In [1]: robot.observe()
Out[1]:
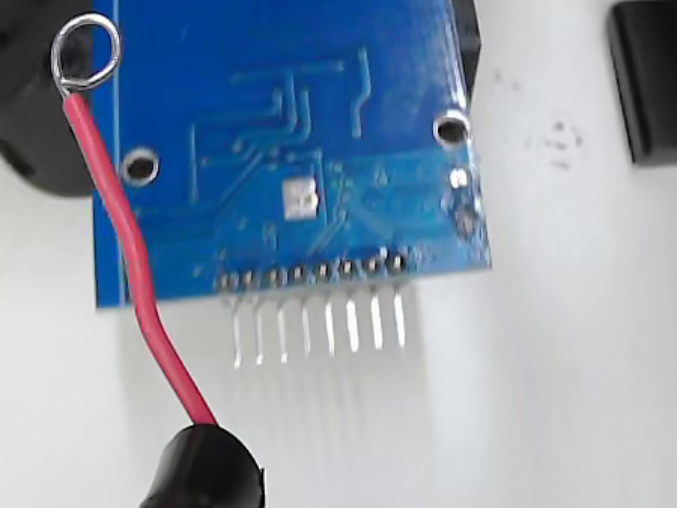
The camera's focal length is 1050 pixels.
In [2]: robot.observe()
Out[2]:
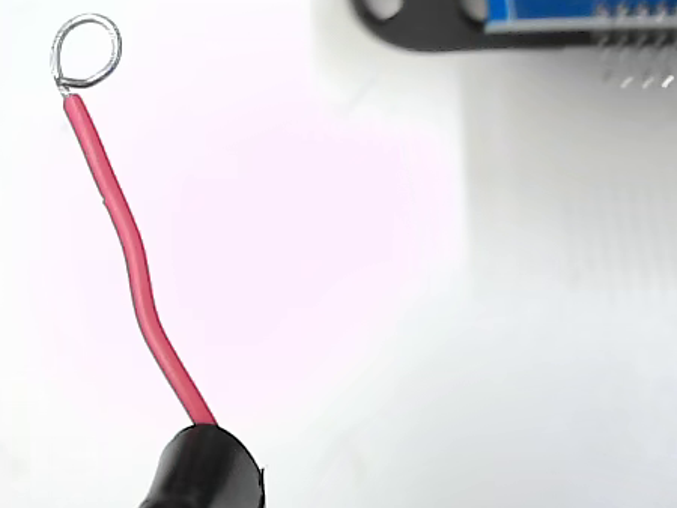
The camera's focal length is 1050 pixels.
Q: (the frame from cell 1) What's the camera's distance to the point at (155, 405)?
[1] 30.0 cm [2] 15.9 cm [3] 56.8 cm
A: [1]
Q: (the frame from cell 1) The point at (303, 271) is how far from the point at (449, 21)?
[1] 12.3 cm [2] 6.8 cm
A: [2]
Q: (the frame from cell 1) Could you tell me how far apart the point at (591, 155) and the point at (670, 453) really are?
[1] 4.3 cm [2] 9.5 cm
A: [2]
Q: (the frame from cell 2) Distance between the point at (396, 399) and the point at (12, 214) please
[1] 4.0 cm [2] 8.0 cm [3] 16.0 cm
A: [3]
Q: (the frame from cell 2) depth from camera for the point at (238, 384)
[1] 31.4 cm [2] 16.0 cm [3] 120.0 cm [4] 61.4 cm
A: [1]
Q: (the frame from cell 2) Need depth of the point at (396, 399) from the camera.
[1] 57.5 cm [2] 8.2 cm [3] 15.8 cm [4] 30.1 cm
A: [4]
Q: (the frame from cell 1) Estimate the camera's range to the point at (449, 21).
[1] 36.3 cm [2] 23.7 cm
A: [2]
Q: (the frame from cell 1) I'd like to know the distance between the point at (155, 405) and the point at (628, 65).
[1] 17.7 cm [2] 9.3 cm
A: [1]
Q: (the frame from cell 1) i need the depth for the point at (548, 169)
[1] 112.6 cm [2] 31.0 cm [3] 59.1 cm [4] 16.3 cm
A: [2]
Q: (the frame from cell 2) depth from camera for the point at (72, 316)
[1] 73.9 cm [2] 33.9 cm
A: [2]
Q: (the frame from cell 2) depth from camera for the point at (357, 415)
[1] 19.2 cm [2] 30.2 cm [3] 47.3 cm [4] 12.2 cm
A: [2]
